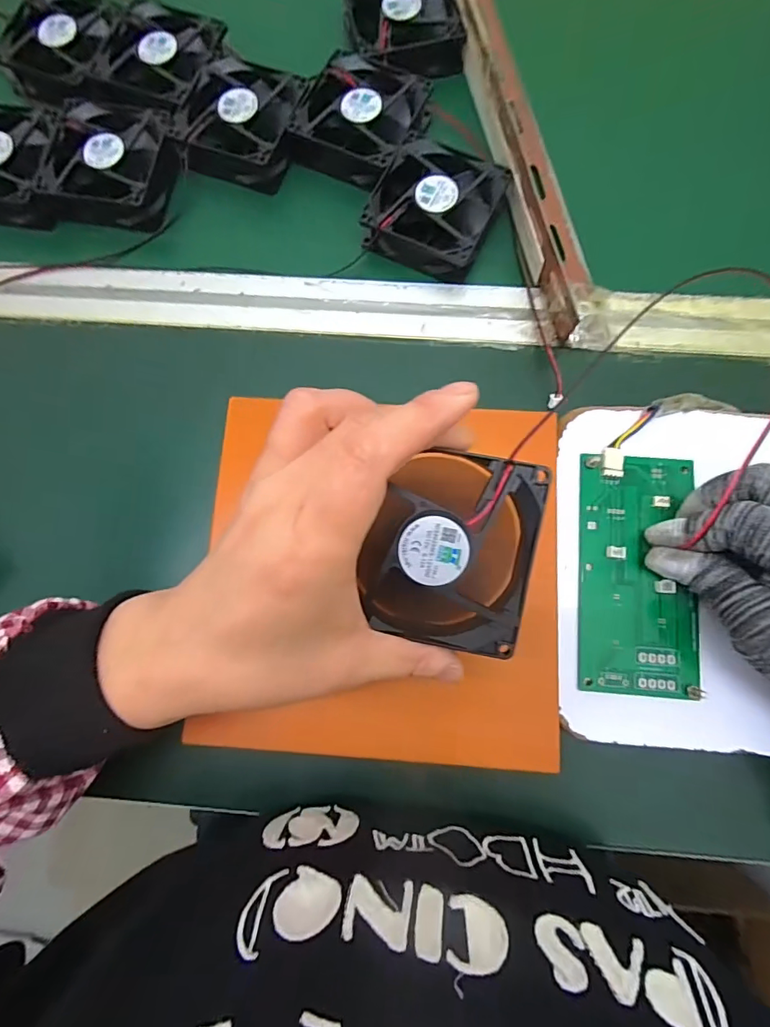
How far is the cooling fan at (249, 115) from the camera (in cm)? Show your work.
Opposite edges: (255, 63), (220, 179)
Physical size ≈ 9.0 cm
Size in the image = sqrt((255 - 220)^2 + (179 - 63)^2) = 121 px
Focal length ≈ 470 px
Distance from the camera = focal length * physical size / size in the image = 470 * 9.0 / 121 = 35.0 cm
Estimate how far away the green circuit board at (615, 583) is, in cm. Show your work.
Opposite edges: (635, 456), (635, 695)
Physical size ≈ 13.6 cm
Size in the image = 695 - 456 = 239 px
Distance from the camera = focal length * physical size / size in the image = 470 * 13.6 / 239 = 26.7 cm
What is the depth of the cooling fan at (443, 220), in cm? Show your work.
Opposite edges: (459, 150), (405, 267)
Physical size ≈ 9.0 cm
Size in the image = sqrt((459 - 405)^2 + (267 - 150)^2) = 129 px
Distance from the camera = focal length * physical size / size in the image = 470 * 9.0 / 129 = 32.8 cm
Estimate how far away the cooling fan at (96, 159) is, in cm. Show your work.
Opposite edges: (47, 155), (177, 180)
Physical size ≈ 9.6 cm
Size in the image = sqrt((177 - 47)^2 + (180 - 155)^2) = 132 px
Distance from the camera = focal length * physical size / size in the image = 470 * 9.6 / 132 = 34.2 cm
